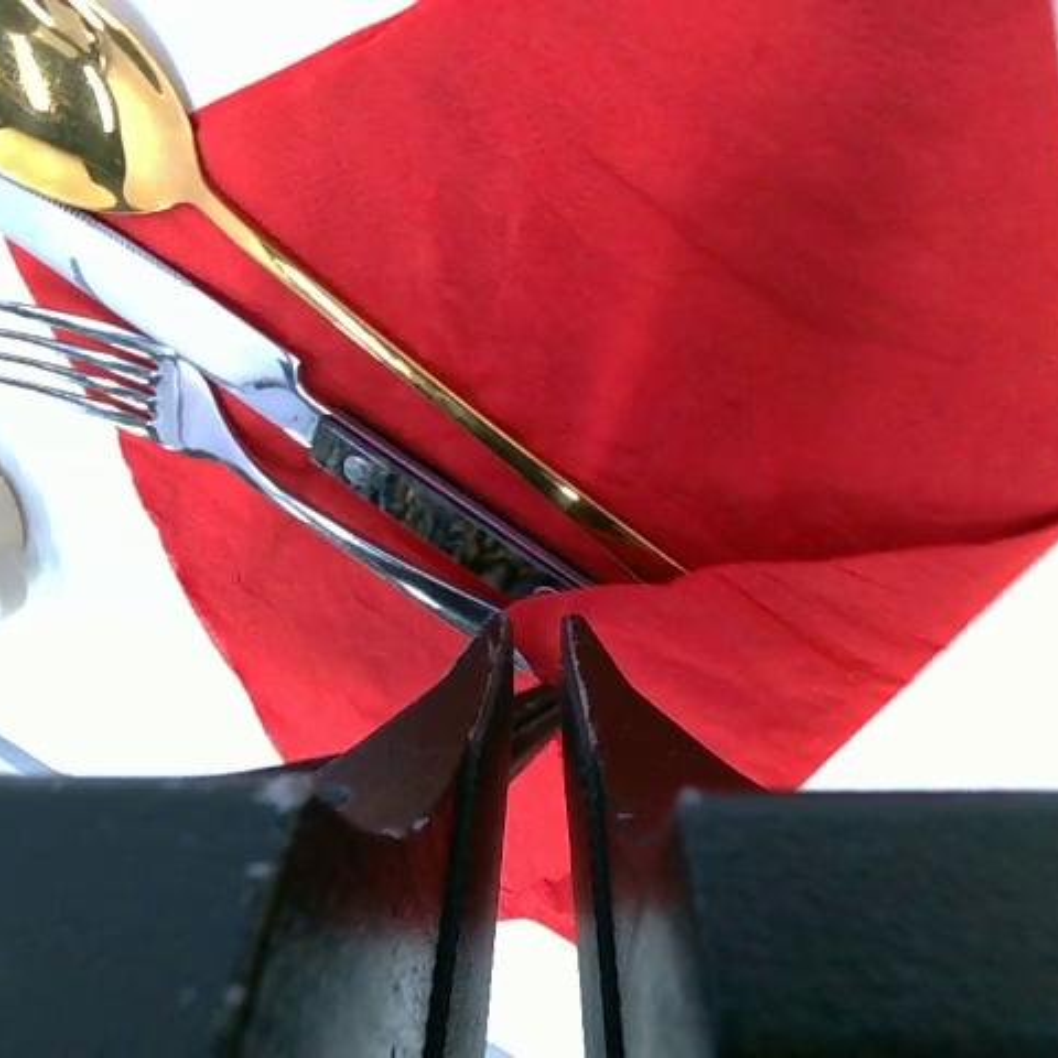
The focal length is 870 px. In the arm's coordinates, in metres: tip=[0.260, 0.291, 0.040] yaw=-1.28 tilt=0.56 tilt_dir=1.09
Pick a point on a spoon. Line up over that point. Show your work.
Spoon: at (38, 100)
Spot straight below the gripper: (576, 577)
Error right in the picture ≈ -0.095 m
Error up in the picture ≈ 0.082 m
Picture right, in the arm's axes = (cos(yaw), sin(yaw)) = (cos(-1.28), sin(-1.28)) = (0.287, -0.958)
Picture up, in the arm's axes = (-sin(yaw), cos(yaw)) = (0.958, 0.287)
Move = error right * picture right + error up * picture up = -0.095 * (0.287, -0.958) + 0.082 * (0.958, 0.287) = (0.051, 0.115) m
New position = tip + move = (0.260, 0.291) + (0.051, 0.115) = (0.311, 0.406) m
Distance to move = sqrt(0.051^2 + 0.115^2) = 0.126 m
Lined up before moving (within 0.02 m)? 0.126 >= 0.02, so no
